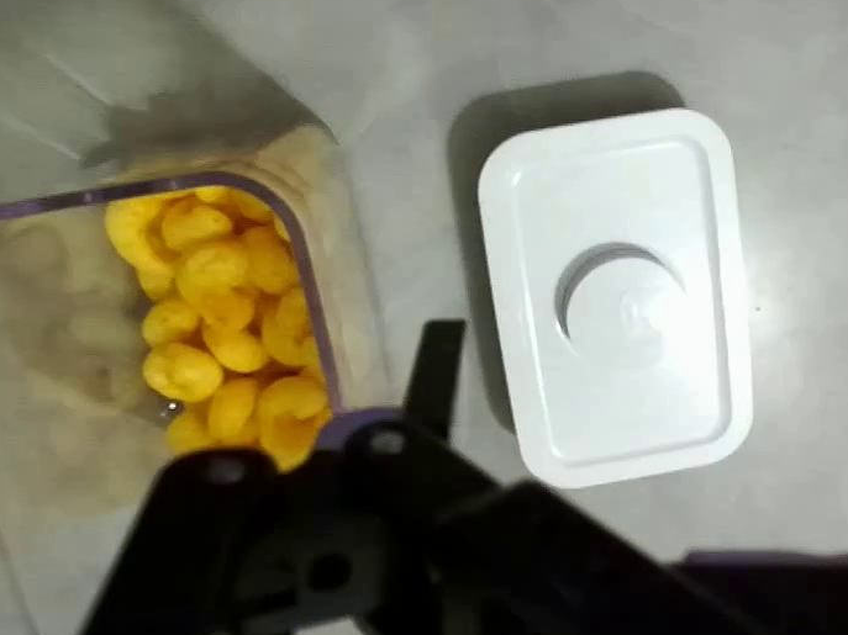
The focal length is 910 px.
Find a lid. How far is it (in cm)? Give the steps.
Pixel: (626, 407)
Opposite edges: (496, 318), (745, 279)
Apparent size = sqrt((745 - 496)^2 + (318 - 279)^2) = 252 px
True size ≈ 11.0 cm
Distance from the camera = focal length * true size / apparent size = 910 * 11.0 / 252 = 39.7 cm
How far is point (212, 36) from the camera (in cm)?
36.2
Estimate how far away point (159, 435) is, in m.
0.398
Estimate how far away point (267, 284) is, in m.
0.345
